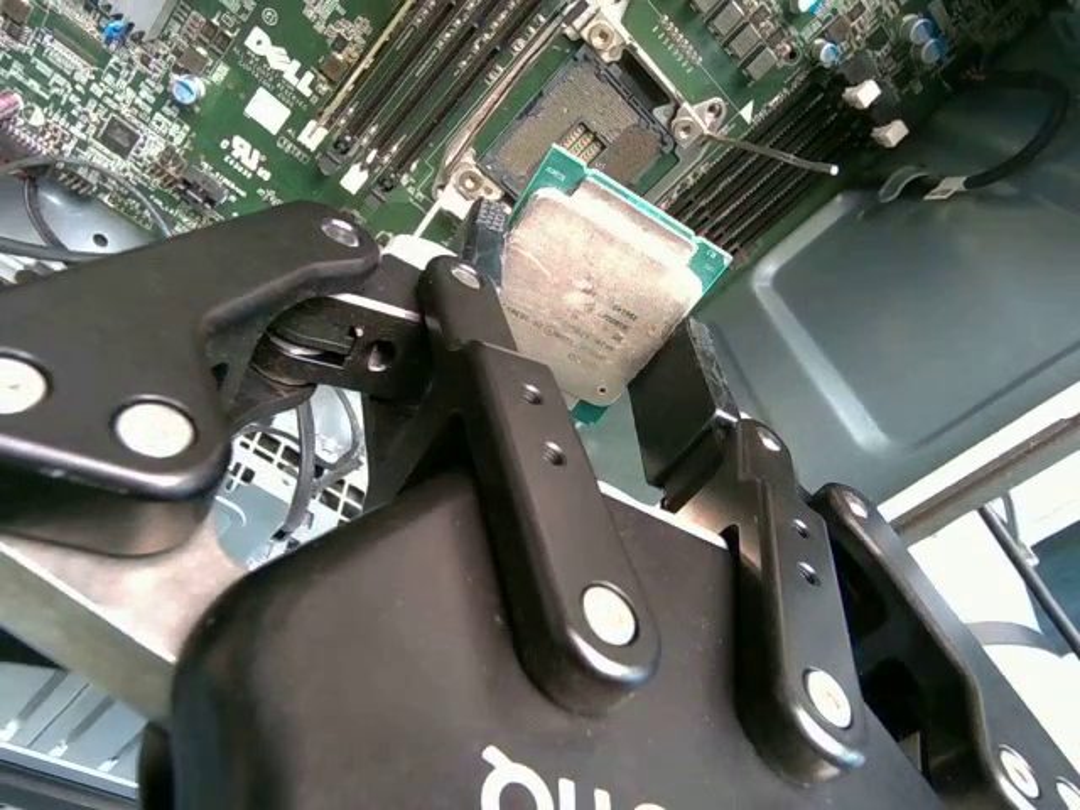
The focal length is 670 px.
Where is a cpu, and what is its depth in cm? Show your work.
Location: (599, 287)
Endpoints: (509, 212), (660, 342)
Size in pixels = √((660 - 509)² + (342 - 212)²) = 199 px
True size ≈ 4.5 cm
Distance from the camera = focal length · true size / size in pixels = 670 · 4.5 / 199 = 15.2 cm
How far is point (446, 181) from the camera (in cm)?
26.3
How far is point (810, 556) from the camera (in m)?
0.094
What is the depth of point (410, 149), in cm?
25.4
